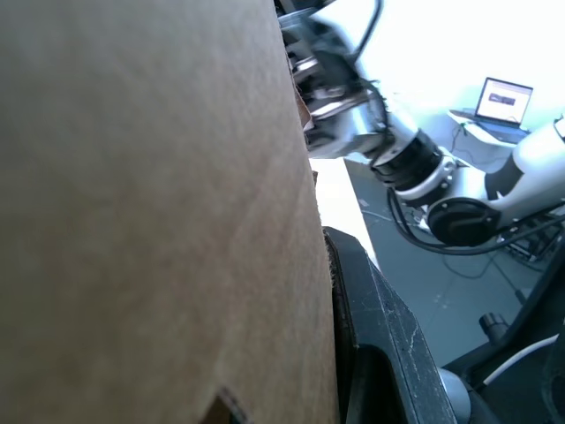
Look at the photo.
Q1. Compare the depth of the spot at pixel (406, 148) and the spot at pixel (377, 278); which is closer to the camera? Tell me briefly.
A1. The spot at pixel (377, 278).

Q2. Range to the spot at pixel (418, 152) (m)? Tell me briefly.
A2. Looks like 0.338 m.

Q3. quick q: the spot at pixel (136, 361) under 0.023 m from the cam?
A3. no

Q4. What's the distance between the spot at pixel (377, 278) and the spot at pixel (418, 152) (m)? Tell me briefly.
A4. 0.300 m or so.

Q5. Report the depth value at the spot at pixel (227, 64). (in m) Tell me briefly.
A5. 0.051 m or so.

Q6. I'm wondering how far the spot at pixel (433, 392) is from the spot at pixel (227, 64). (in m) Tell me briefly.
A6. Roughly 0.060 m in a straight line.

